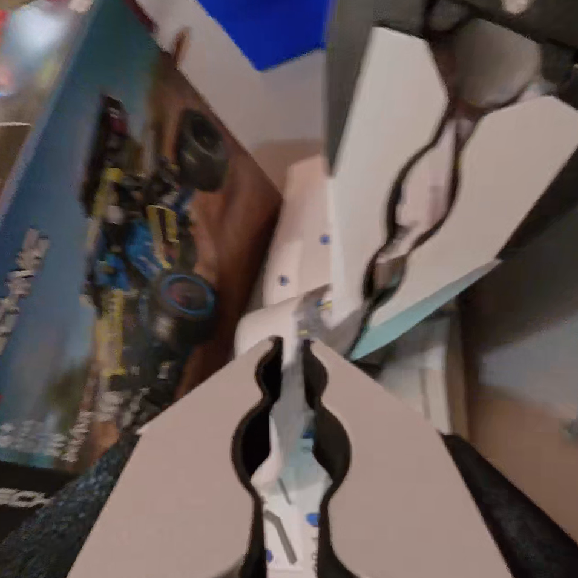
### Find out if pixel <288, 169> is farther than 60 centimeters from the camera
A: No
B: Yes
A

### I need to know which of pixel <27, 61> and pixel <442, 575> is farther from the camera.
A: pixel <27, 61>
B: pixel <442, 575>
A

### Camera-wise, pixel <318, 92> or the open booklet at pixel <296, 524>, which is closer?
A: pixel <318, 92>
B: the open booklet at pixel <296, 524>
B

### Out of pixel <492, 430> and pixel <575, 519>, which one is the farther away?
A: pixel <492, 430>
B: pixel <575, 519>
A

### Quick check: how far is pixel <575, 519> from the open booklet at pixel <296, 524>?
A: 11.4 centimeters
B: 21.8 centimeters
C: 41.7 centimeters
A

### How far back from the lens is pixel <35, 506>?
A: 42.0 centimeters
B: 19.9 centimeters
B

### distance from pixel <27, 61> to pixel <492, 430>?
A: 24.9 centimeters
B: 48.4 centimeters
A

